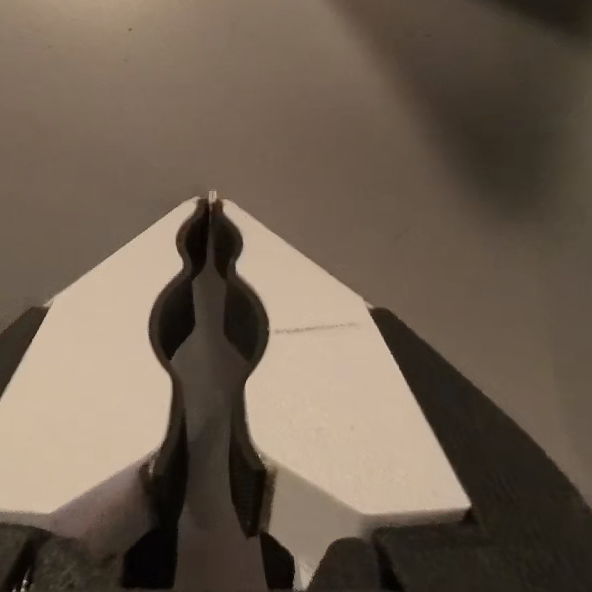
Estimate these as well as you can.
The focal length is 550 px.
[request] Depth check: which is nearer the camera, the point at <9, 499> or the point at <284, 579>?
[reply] The point at <9, 499>
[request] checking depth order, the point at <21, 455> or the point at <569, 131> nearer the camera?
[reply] The point at <21, 455>
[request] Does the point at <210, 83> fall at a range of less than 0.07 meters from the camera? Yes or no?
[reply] No
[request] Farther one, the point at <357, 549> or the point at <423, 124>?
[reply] The point at <423, 124>
